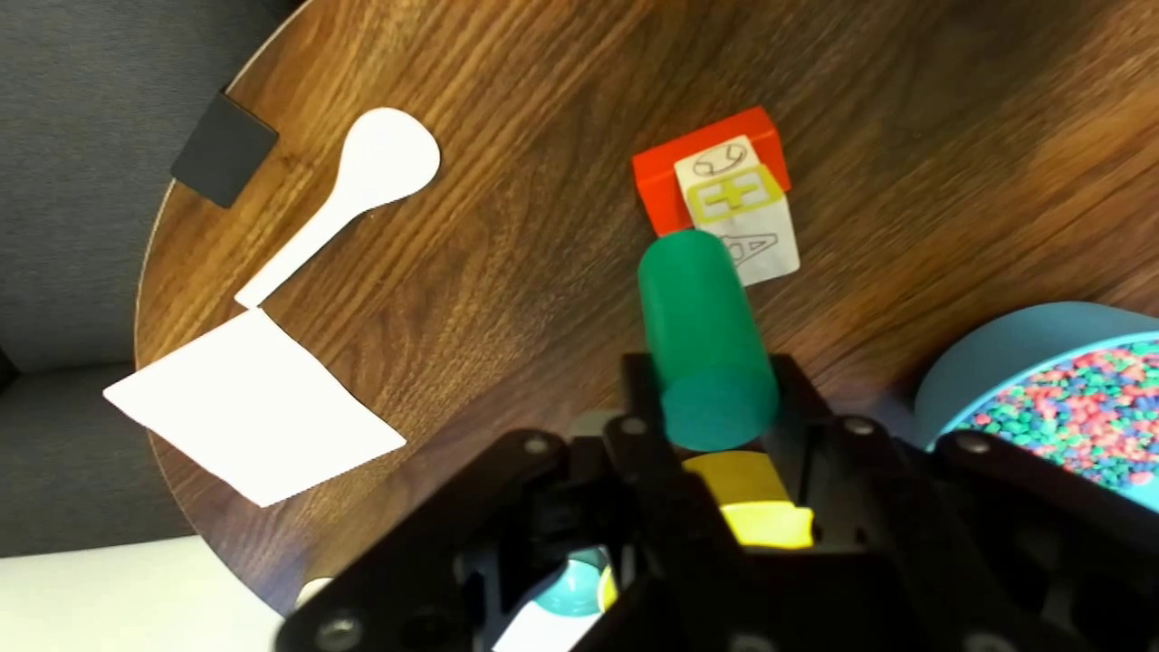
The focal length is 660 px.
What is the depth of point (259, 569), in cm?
49.7
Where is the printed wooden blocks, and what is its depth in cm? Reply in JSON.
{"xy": [742, 213], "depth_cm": 21.9}
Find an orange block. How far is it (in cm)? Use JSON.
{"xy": [660, 184], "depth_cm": 27.7}
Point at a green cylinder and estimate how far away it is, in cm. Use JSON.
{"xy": [705, 330], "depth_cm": 16.2}
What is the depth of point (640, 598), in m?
0.087
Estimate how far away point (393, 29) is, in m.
0.264
